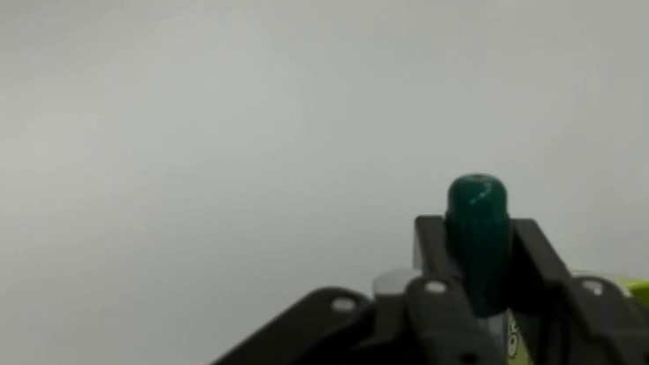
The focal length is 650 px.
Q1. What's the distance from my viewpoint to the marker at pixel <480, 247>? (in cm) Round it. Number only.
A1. 15

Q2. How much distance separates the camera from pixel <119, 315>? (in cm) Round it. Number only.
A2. 32

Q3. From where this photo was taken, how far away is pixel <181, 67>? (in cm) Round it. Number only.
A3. 33

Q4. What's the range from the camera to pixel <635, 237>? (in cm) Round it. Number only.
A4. 36

